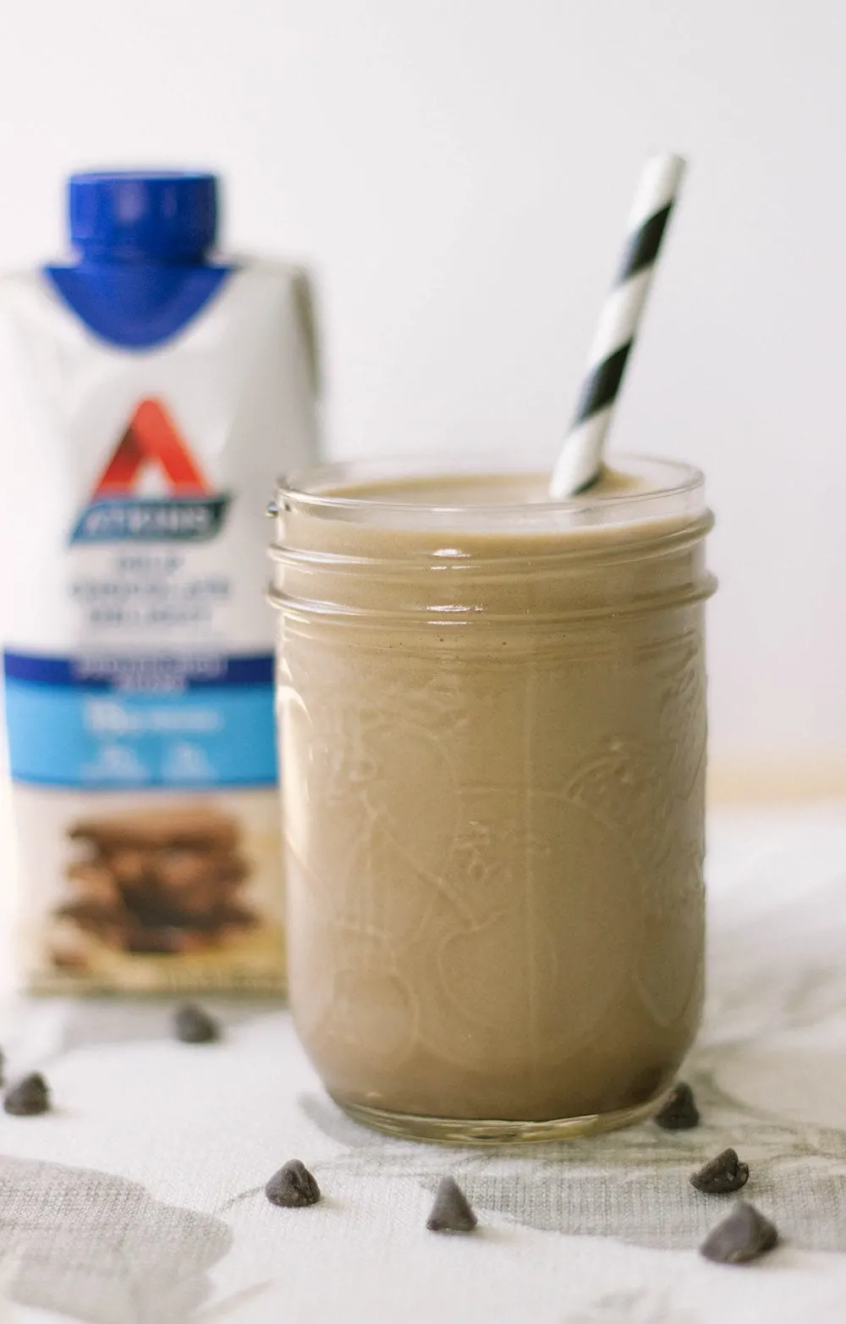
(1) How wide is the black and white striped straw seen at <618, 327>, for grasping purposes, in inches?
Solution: 0.2 inches
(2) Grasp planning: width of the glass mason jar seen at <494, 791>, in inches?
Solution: 2.6 inches
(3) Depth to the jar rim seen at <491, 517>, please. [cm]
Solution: 43.6 centimetres
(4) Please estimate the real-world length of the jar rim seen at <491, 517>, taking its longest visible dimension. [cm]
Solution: 6.7 centimetres
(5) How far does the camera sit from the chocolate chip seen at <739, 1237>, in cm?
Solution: 41.3 centimetres
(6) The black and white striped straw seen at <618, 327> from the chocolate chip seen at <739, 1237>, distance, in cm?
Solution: 14.4 centimetres
